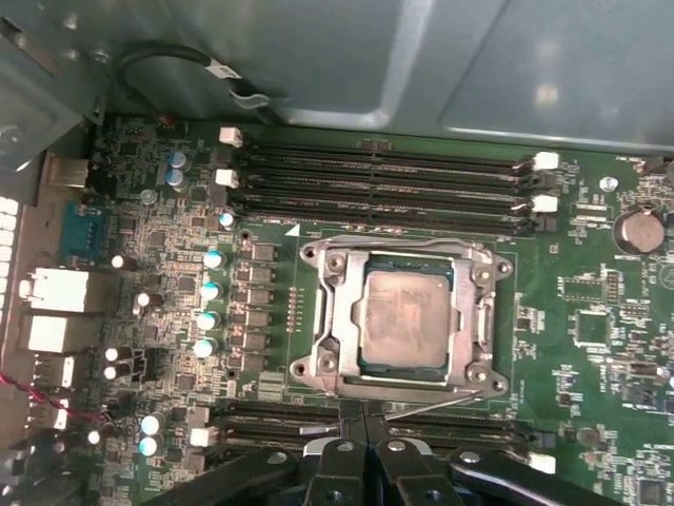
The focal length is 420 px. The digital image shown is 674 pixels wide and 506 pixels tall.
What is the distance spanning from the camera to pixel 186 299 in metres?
0.20

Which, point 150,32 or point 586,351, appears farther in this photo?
point 586,351

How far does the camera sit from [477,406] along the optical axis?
0.20 metres

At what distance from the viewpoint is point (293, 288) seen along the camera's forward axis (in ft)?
0.66

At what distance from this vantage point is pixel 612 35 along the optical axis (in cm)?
12.9

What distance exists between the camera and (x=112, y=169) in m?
0.21

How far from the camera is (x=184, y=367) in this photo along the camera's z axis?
0.20 metres

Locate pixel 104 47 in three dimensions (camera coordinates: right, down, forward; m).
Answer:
(-0.086, -0.078, 0.154)

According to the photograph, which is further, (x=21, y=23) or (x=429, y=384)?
(x=429, y=384)

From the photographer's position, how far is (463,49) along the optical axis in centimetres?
14.1

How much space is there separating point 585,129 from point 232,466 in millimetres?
202

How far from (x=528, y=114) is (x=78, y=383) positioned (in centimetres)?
23.3

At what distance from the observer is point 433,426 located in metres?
0.19

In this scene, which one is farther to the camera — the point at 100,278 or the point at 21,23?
the point at 100,278

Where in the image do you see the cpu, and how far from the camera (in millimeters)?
(405, 324), 192 millimeters

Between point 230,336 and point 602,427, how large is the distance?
0.18m

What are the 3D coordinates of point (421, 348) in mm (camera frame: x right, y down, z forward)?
(40, 41, 191)

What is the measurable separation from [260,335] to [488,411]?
11.2 cm
